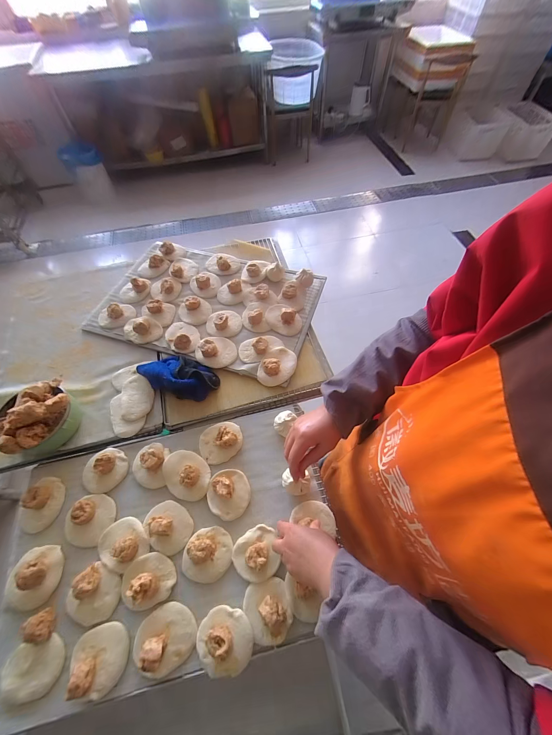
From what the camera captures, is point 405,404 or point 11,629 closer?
point 405,404

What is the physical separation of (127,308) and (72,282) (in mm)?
235

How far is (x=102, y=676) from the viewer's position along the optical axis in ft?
1.367

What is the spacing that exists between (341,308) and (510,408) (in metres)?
1.851

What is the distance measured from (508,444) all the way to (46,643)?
0.711 metres

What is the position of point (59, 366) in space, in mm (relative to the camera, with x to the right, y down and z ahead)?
(-563, -3, 700)

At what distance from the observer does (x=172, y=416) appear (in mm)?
629

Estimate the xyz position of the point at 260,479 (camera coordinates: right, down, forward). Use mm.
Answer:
(-33, 235, 566)

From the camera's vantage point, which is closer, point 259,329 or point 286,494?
point 286,494

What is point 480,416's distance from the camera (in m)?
0.213

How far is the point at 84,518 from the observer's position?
20.10 inches

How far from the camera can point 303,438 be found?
1.395ft

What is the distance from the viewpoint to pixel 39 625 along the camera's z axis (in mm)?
434

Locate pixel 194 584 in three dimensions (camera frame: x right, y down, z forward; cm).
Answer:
(-14.5, 38.5, 47.7)

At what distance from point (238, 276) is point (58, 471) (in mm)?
683

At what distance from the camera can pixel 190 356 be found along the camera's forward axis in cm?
68.4

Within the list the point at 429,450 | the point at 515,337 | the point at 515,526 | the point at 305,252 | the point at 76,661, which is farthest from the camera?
the point at 305,252

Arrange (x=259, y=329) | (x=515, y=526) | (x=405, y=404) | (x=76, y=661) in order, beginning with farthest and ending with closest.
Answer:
(x=259, y=329) > (x=76, y=661) > (x=405, y=404) > (x=515, y=526)

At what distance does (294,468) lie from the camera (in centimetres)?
43.2

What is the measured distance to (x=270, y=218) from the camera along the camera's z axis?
2350 mm

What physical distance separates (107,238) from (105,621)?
265.4 cm

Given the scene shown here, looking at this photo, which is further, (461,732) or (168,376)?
(168,376)

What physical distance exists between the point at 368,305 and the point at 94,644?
6.687ft
